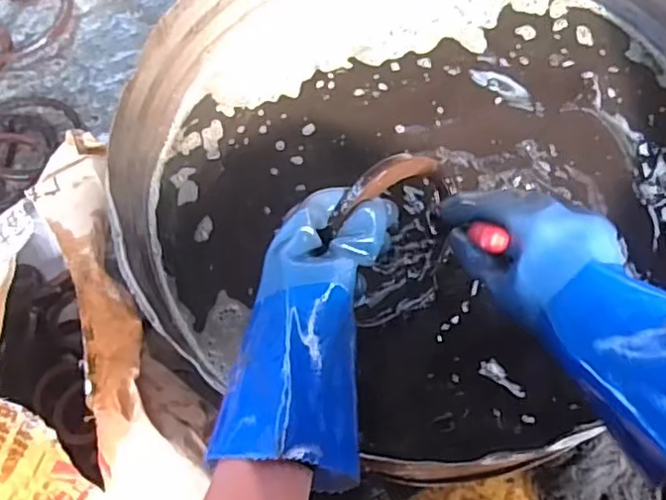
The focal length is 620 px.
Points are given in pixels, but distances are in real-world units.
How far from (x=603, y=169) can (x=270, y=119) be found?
339mm

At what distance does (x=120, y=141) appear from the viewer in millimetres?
541

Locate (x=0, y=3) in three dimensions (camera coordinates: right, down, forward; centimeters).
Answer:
(-57.0, -42.3, 105.1)

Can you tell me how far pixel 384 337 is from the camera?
0.55 metres

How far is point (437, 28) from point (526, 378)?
1.259ft

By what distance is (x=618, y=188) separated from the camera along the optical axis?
0.59 m

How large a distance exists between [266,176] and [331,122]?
3.53 inches

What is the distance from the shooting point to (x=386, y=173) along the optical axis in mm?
470

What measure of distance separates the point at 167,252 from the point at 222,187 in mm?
82

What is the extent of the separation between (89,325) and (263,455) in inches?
12.51

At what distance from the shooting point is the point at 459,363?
1.791 feet

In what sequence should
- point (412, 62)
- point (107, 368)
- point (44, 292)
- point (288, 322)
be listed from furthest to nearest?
point (44, 292) → point (412, 62) → point (107, 368) → point (288, 322)

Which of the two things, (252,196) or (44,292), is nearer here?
(252,196)

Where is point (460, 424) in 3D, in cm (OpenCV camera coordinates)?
(10.6, 14.4, 52.6)

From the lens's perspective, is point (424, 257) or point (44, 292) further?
point (44, 292)

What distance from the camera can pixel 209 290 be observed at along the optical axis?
57.6 centimetres

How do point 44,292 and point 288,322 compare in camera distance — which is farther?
point 44,292

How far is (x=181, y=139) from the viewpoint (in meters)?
0.64

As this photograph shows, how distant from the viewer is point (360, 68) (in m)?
0.66

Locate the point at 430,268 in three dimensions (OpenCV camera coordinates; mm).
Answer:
(91, 17, 575)

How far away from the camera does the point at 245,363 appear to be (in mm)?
389

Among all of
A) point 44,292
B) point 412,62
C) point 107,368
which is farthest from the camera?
point 44,292

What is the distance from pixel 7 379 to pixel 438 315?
0.53 metres
